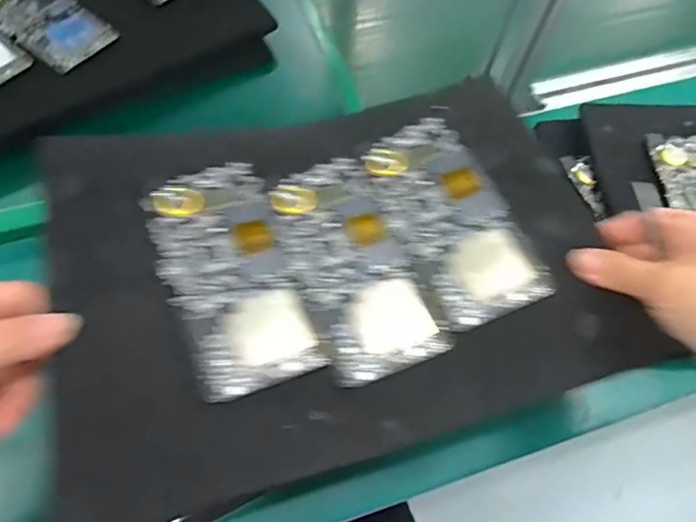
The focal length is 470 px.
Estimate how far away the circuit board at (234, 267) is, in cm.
29.6
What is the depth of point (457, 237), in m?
0.320
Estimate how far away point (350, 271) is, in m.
0.307
